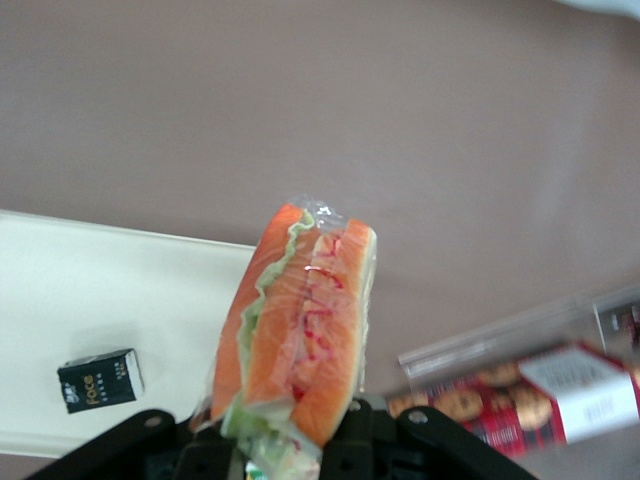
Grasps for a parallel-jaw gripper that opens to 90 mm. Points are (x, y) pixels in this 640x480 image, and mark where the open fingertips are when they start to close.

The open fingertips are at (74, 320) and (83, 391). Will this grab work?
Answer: No

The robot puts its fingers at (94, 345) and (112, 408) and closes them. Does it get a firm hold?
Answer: Yes

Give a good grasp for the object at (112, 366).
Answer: [[98, 344], [113, 407]]

